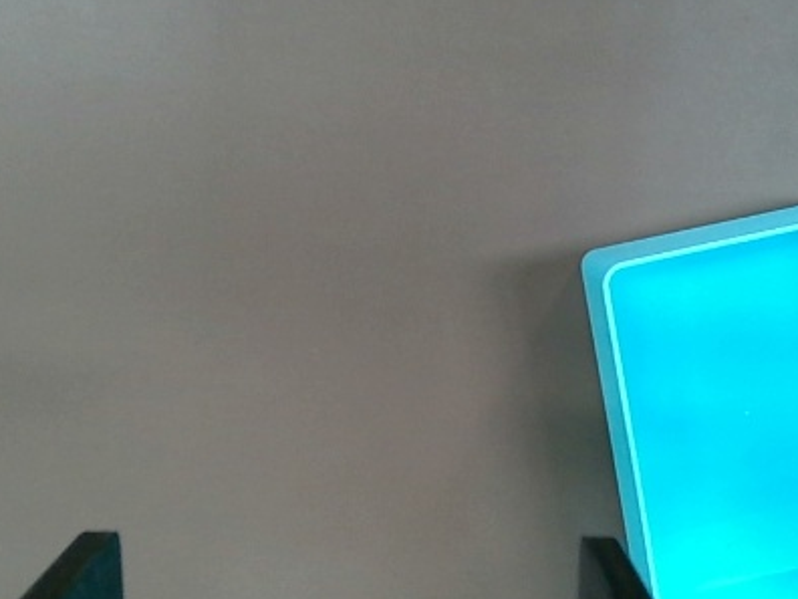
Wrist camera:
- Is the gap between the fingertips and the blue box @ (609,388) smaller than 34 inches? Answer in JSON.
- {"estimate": true}
